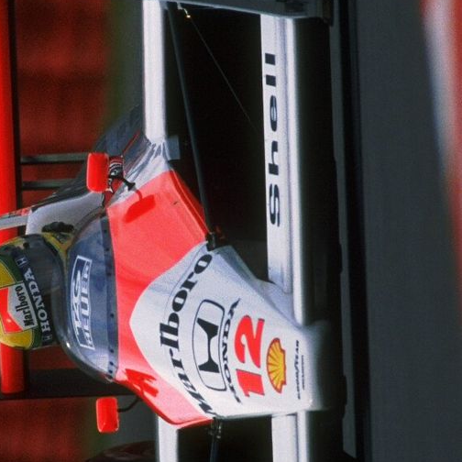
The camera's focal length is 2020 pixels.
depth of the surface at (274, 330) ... 3.8 metres
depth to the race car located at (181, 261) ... 4.1 metres
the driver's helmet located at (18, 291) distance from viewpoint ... 4.4 metres
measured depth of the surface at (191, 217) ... 4.1 metres
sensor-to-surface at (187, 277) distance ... 4.1 metres
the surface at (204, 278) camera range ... 4.0 metres
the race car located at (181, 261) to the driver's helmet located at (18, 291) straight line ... 0.5 metres
